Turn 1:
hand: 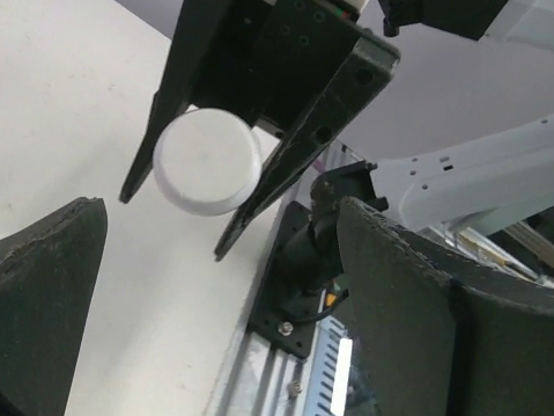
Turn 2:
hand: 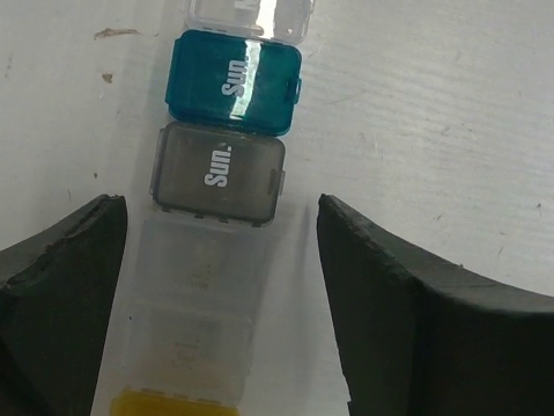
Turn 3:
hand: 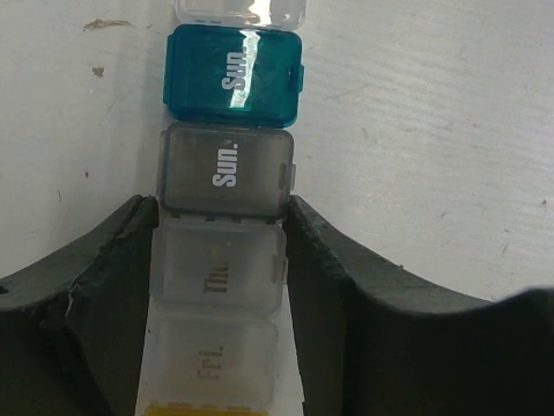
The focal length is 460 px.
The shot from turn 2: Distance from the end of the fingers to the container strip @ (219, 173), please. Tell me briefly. Looks like 1.5 centimeters.
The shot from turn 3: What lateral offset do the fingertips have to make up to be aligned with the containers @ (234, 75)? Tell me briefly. 0.4 centimeters right, roughly.
